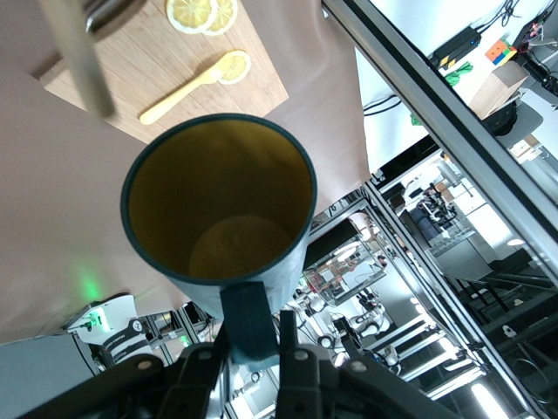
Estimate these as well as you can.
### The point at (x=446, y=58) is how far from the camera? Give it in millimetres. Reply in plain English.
From the lens, the point at (x=446, y=58) is about 892 millimetres away.

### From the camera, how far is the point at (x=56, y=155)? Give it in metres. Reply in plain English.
From where the picture was taken, the point at (x=56, y=155) is about 0.481 metres away.

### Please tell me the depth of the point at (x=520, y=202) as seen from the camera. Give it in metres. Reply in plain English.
From the lens, the point at (x=520, y=202) is about 0.364 metres away.

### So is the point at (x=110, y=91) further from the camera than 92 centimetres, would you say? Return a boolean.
False

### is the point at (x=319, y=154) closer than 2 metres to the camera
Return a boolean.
True

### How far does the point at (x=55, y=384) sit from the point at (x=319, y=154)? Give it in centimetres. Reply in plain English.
The vector from the point at (x=319, y=154) to the point at (x=55, y=384) has a length of 113.4 centimetres.

